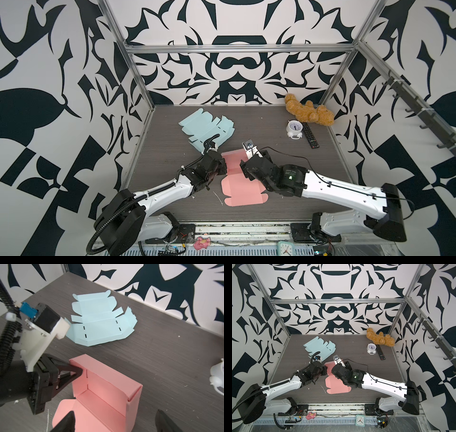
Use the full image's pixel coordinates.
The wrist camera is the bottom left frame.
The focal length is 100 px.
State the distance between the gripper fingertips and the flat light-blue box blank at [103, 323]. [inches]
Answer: About 16.3 in
